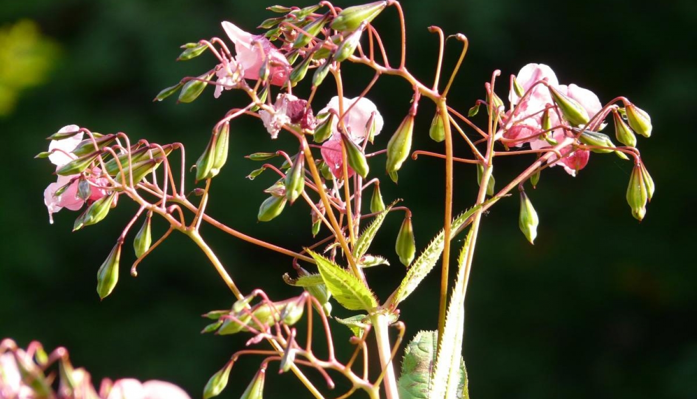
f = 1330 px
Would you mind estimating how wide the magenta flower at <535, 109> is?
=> 3.5 centimetres.
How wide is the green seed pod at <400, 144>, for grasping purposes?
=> 0.7 centimetres.
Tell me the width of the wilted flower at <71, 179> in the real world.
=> 2.1 centimetres.
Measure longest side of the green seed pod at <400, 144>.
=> 2.1 centimetres.
